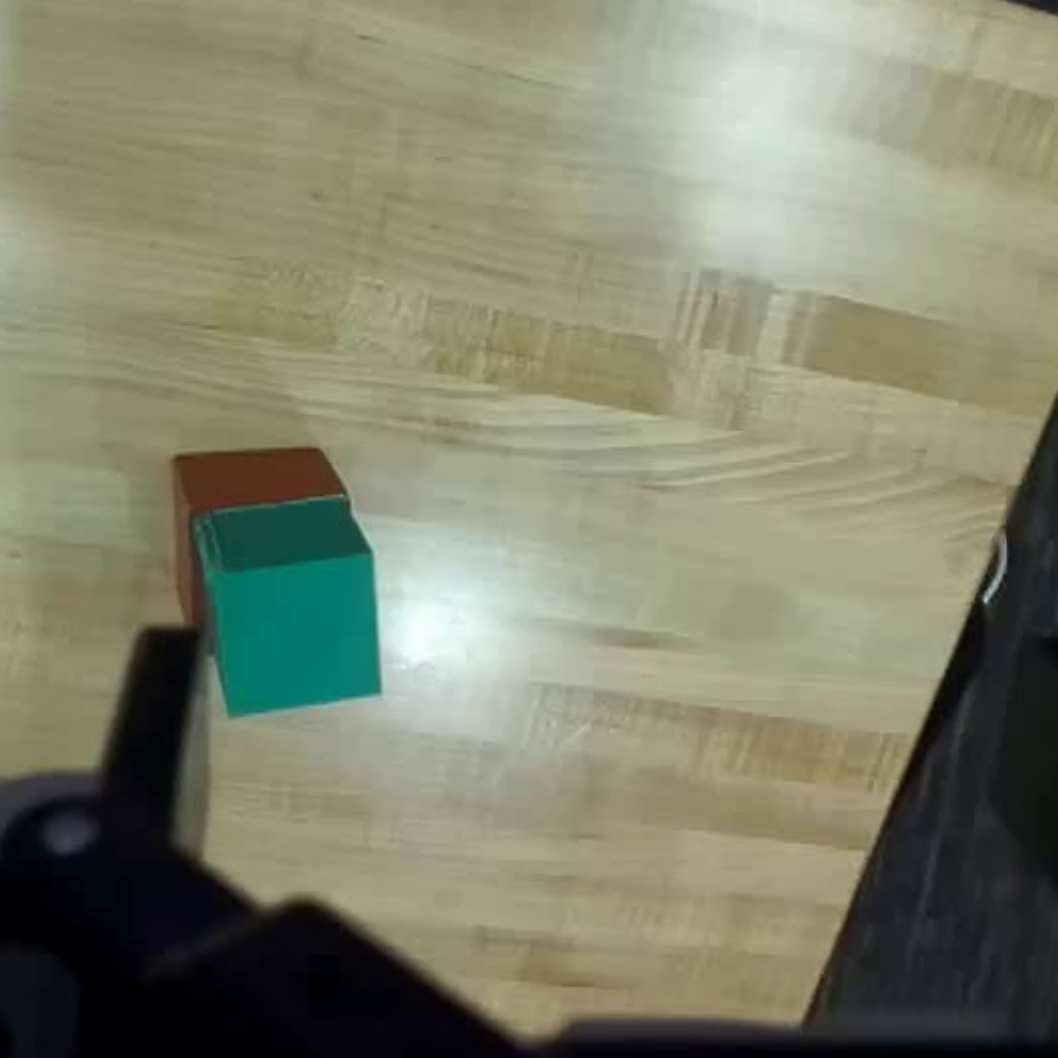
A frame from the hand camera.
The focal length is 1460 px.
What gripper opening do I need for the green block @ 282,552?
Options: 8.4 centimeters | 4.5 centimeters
4.5 centimeters
